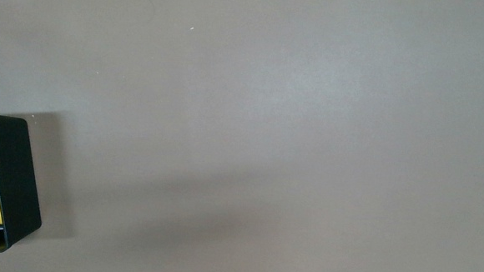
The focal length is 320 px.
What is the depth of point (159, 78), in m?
0.60
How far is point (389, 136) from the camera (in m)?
0.61
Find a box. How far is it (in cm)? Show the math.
Pixel: (12, 178)
Edge pixels: (14, 117), (14, 243)
Apparent size = 243 - 117 = 126 px
Real size ≈ 22.7 cm
Distance from the camera = focal length * real size / apparent size = 320 * 22.7 / 126 = 57.7 cm
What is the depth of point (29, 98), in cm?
61.6
